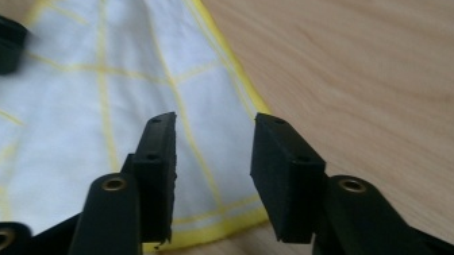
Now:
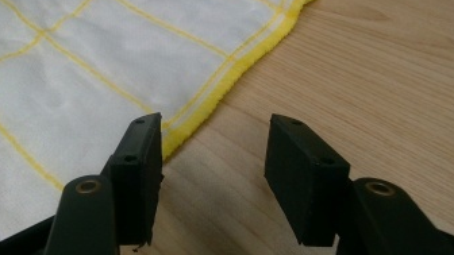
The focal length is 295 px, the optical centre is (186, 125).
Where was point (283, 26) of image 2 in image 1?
out of view
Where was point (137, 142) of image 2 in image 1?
on the gripper
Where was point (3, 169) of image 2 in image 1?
out of view
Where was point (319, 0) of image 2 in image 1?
out of view
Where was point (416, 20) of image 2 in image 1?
out of view
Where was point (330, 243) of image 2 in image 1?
on the gripper
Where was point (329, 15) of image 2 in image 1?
out of view
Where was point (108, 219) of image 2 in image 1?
on the gripper
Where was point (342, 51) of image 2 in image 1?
out of view
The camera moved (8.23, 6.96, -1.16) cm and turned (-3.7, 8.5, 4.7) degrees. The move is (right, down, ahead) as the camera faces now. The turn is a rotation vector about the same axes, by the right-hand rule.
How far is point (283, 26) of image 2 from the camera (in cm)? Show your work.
Same point in image 1: out of view, so can't triangulate
Estimated depth ≈ 15.4 cm
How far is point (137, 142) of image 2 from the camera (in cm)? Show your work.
Same point in image 1: it moves with the camera, so can't triangulate
Estimated depth ≈ 7.7 cm
